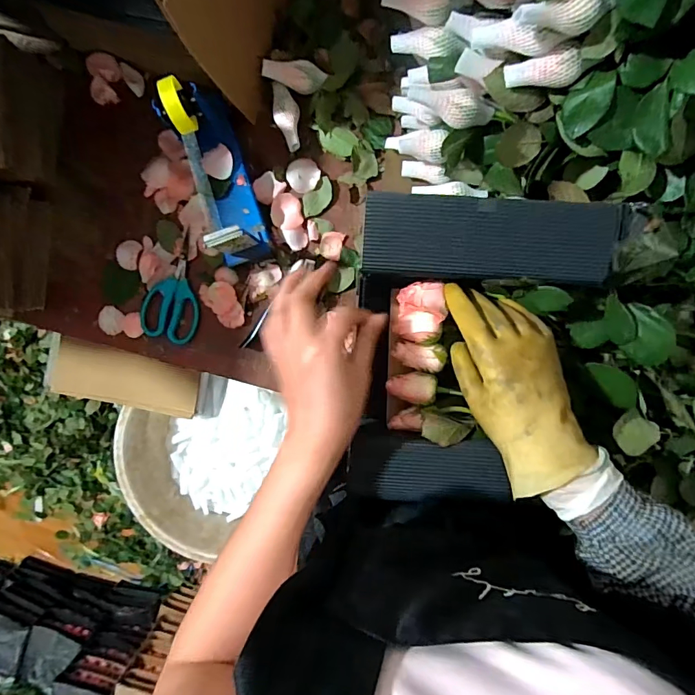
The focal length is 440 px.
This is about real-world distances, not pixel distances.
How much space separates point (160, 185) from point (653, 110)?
0.54 m

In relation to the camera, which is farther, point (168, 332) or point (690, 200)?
point (168, 332)

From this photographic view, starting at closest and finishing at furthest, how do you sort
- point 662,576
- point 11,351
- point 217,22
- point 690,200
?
point 662,576 → point 690,200 → point 217,22 → point 11,351

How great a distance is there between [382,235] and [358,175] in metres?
0.21

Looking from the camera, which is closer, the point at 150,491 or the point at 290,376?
the point at 290,376

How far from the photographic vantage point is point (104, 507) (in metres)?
1.52

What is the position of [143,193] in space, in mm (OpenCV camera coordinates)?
(-265, -201, 570)

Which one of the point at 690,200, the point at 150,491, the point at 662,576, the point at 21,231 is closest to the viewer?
the point at 662,576

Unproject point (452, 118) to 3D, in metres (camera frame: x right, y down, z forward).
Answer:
(0.103, -0.224, 0.428)

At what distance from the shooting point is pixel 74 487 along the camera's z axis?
1.50 meters

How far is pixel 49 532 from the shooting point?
153.7 centimetres

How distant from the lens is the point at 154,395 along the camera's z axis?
69.0cm

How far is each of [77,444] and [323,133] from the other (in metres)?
1.35

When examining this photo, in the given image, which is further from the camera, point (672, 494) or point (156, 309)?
point (156, 309)

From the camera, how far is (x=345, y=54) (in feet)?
1.76

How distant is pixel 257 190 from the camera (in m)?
0.55

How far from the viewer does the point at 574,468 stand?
1.132ft

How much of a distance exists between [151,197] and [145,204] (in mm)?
14

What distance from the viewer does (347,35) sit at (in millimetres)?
532

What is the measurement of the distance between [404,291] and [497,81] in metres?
0.21

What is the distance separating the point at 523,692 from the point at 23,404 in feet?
5.65

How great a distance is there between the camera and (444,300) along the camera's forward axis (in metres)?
0.40

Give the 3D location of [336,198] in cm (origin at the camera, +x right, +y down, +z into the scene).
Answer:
(-1.5, -19.2, 56.2)
